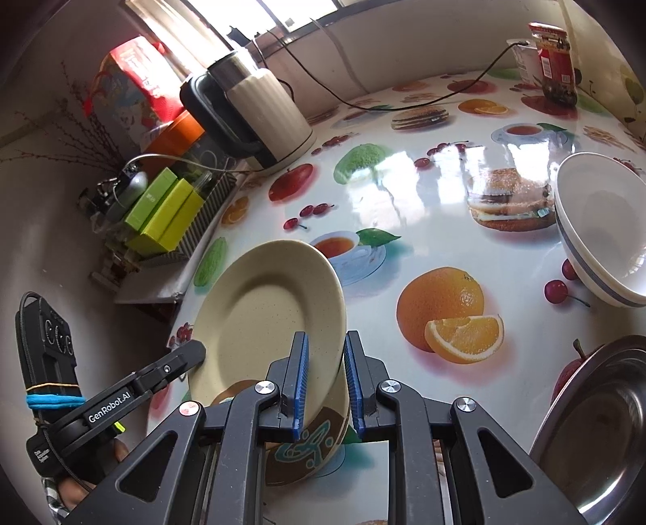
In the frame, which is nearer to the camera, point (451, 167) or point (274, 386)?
point (274, 386)

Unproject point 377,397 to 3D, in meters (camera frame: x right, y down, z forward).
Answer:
(0.019, 0.042, 0.076)

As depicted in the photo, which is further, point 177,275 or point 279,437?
point 177,275

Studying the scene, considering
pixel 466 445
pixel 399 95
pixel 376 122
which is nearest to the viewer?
pixel 466 445

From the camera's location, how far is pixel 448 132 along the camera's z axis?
0.252m

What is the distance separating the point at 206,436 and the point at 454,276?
0.585ft

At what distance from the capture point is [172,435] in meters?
0.053

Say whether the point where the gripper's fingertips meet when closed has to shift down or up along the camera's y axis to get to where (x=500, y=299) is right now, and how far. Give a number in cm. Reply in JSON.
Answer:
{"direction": "up", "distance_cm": 1.9}

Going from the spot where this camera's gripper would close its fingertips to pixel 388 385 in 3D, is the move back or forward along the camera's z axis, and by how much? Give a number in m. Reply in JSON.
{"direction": "back", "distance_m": 0.051}

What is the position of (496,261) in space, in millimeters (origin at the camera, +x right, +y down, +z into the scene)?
(129, -10, 152)

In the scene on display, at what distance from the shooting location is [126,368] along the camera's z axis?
2.509 ft

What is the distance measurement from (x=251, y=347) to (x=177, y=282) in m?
0.339

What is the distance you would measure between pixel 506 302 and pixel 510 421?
79 mm

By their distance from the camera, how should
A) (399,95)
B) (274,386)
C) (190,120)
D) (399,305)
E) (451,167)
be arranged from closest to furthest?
(274,386) < (399,305) < (451,167) < (399,95) < (190,120)

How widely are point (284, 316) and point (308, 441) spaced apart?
0.281 feet

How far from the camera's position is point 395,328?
17.1 cm

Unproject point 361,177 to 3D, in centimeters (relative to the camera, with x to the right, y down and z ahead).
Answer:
(4.7, -11.8, 28.5)

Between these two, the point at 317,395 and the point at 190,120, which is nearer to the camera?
the point at 317,395

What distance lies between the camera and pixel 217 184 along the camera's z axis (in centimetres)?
48.2

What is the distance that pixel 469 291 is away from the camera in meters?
0.153

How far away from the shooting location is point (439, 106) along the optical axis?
0.296 metres

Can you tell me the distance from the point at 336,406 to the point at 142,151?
2.274 feet

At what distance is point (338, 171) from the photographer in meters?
0.314

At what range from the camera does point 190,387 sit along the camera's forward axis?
0.164m

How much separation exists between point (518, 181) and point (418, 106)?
25.1 cm

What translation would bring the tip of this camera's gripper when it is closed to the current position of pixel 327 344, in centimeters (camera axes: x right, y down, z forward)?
(0.1, -0.1, -0.8)

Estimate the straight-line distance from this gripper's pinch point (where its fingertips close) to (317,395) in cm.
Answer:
3.0
